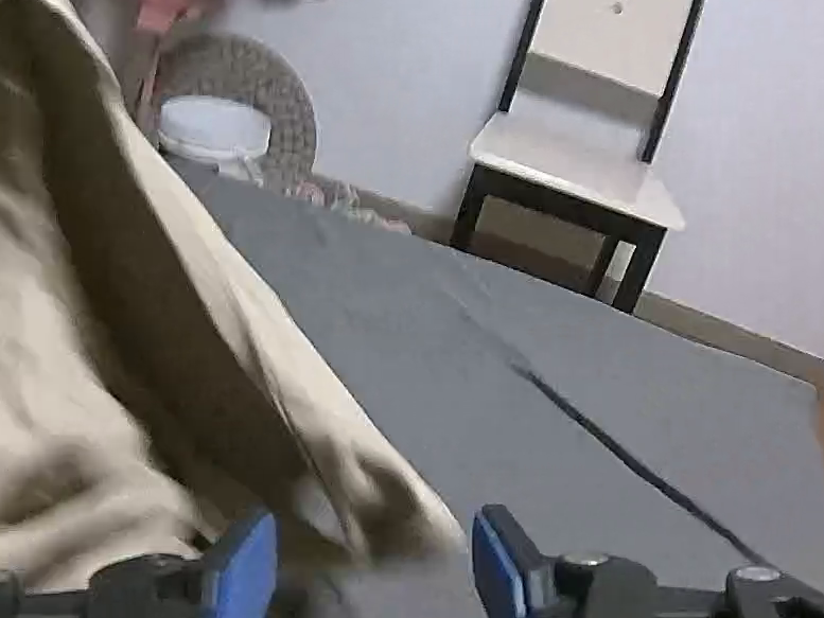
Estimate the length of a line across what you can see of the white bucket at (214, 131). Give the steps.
Physical span ≈ 23.9 cm
Edge pixels: (158, 121), (269, 147)
Span in pixels = √((269 − 158)² + (147 − 121)²) = 114 px
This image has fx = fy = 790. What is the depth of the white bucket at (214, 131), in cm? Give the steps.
Depth = focal length × physical span ÷ span in pixels = 790 × 23.9 ÷ 114 = 165.6 cm
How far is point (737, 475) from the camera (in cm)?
55.5
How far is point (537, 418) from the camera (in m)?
0.542
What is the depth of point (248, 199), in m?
0.728
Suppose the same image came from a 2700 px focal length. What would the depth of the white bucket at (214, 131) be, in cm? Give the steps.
Depth = focal length × physical span ÷ span in pixels = 2700 × 23.9 ÷ 114 = 566.1 cm
